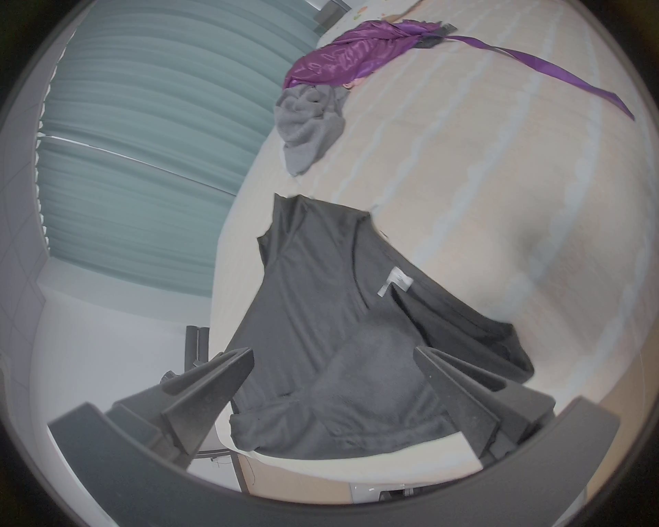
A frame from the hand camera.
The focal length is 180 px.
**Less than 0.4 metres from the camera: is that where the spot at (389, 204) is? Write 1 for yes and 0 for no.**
1

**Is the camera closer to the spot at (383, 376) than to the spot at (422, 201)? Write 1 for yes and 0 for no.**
1

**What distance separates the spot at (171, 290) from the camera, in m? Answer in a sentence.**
The spot at (171, 290) has a depth from the camera of 1.921 metres.

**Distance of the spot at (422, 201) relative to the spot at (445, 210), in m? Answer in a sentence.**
The segment joining the spot at (445, 210) and the spot at (422, 201) has a length of 0.025 metres.

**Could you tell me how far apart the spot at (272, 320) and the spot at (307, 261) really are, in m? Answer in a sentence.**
Measured in 3D, the distance from the spot at (272, 320) to the spot at (307, 261) is 0.132 metres.

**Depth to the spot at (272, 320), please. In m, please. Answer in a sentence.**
From the lens, the spot at (272, 320) is about 0.302 metres away.

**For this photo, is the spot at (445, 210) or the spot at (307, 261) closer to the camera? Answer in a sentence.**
The nearer to the camera, of the spot at (445, 210) and the spot at (307, 261), is the spot at (445, 210).

